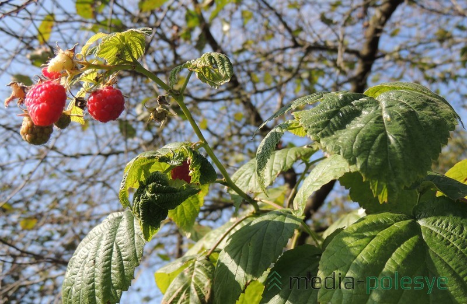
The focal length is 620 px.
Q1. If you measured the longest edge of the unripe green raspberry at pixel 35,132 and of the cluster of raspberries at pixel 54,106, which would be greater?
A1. the cluster of raspberries

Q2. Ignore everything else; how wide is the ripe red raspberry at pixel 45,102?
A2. roughly 19 mm

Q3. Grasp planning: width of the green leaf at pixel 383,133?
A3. roughly 63 mm

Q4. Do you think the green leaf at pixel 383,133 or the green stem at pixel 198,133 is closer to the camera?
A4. the green leaf

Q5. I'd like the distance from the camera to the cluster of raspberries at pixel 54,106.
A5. roughly 297 mm

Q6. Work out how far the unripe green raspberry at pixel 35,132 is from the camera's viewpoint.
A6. roughly 307 mm

